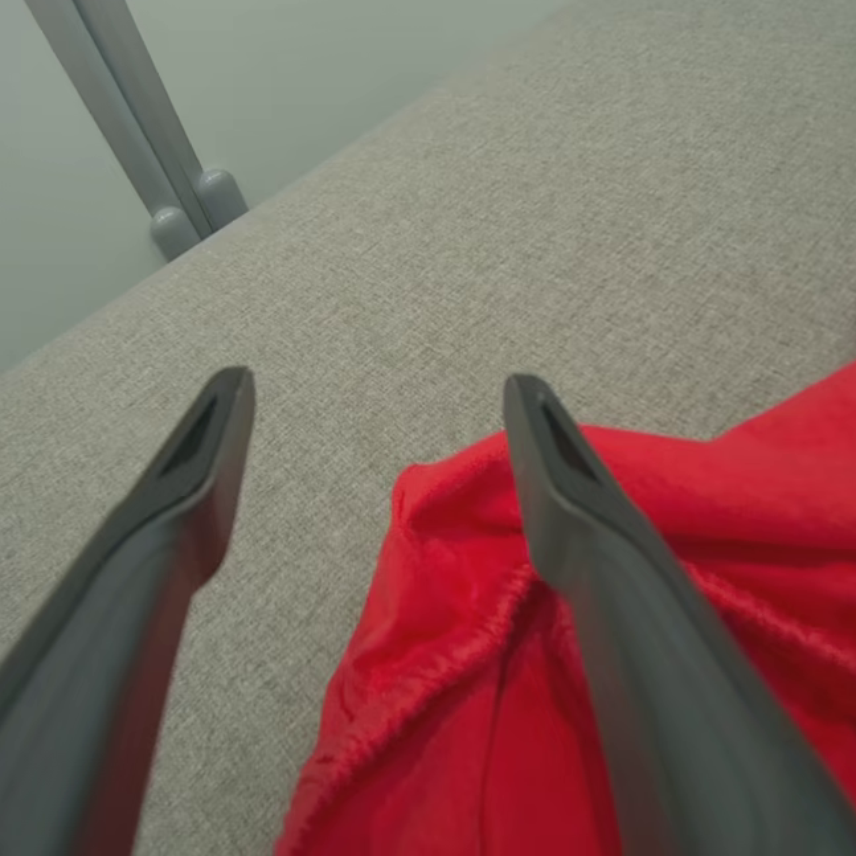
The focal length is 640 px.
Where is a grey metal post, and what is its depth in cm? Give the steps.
Position in the image: (114, 77)
Opposite edges: (71, 81), (143, 41)
Span in the image = √((143 - 71)² + (81 - 41)²) = 82 px
Real span ≈ 6.7 cm
Depth = focal length × real span / span in the image = 640 × 6.7 / 82 = 52.3 cm
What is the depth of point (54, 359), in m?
0.276
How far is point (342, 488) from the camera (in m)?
0.195
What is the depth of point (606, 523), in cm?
7.9
